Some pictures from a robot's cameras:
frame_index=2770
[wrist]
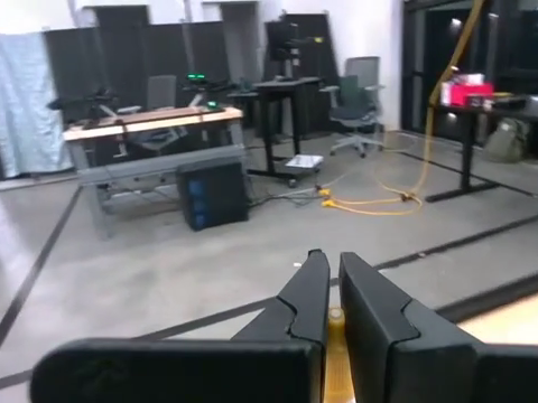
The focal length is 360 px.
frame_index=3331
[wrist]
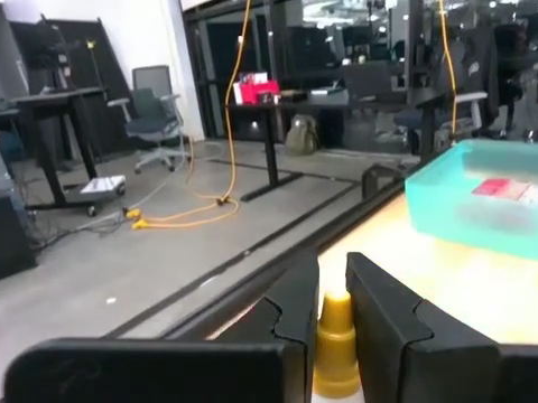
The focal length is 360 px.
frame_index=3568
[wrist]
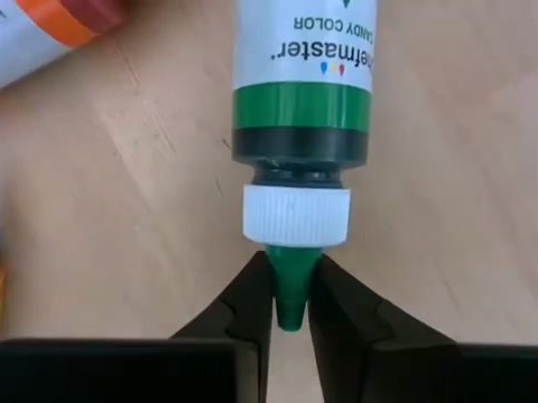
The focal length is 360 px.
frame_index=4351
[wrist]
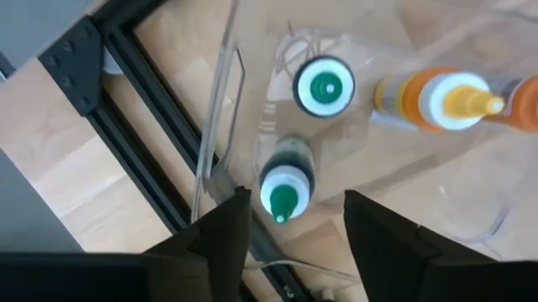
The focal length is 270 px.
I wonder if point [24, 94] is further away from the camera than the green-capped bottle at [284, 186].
Yes.
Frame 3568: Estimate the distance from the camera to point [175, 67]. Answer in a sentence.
The estimated depth of point [175, 67] from the camera is 0.12 m.
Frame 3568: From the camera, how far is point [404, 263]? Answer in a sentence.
The distance between the camera and point [404, 263] comes out to 0.12 m.
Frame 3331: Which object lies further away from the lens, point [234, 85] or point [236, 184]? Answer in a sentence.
Of point [234, 85] and point [236, 184], the more remote from the camera is point [236, 184].
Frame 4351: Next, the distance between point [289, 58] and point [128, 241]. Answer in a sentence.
Point [289, 58] and point [128, 241] sit about 0.25 m from each other.
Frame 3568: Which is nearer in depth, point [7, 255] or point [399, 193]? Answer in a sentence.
Of point [7, 255] and point [399, 193], the camera is closer to point [399, 193].
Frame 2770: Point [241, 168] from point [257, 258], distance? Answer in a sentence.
The vector from point [241, 168] to point [257, 258] has a length of 0.78 m.
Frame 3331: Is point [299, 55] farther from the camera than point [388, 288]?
Yes.
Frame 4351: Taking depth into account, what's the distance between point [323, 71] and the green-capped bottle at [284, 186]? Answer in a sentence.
As the crow flies, point [323, 71] to the green-capped bottle at [284, 186] is 0.06 m.
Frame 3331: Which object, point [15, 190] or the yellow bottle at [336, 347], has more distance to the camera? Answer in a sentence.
Of point [15, 190] and the yellow bottle at [336, 347], the one farther from the camera is point [15, 190].
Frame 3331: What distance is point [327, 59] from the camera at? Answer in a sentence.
Measured from the camera, point [327, 59] is 3.86 m away.
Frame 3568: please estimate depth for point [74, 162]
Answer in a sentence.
The depth at point [74, 162] is 0.13 m.
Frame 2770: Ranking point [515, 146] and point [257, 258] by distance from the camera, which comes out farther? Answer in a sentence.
Of the pair point [515, 146] and point [257, 258], the one farther out is point [515, 146].
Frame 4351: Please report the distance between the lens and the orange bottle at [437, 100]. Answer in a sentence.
The distance from the camera to the orange bottle at [437, 100] is 0.13 m.
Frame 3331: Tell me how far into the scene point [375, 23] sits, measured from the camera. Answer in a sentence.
Looking through the camera, point [375, 23] is about 3.46 m away.
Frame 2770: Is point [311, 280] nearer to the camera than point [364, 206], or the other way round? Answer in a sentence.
Of point [364, 206] and point [311, 280], the camera is closer to point [311, 280].
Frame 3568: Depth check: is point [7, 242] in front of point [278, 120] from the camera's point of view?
No.
